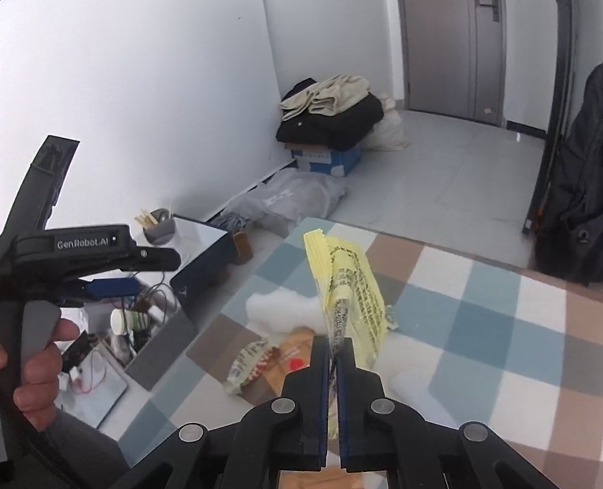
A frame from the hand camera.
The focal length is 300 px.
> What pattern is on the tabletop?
It has a checked pattern of blue, brown and white squares.
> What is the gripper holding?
It is holding a crumpled yellow plastic wrapper or bag.
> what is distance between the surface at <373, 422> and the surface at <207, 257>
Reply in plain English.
It comes to 788 millimeters.
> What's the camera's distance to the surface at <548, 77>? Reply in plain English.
That's 1342 millimeters.
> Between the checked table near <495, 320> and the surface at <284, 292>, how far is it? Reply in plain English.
Looks like 228 millimeters.
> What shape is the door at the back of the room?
A tall rectangle
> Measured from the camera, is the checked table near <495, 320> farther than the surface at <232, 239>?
Nope
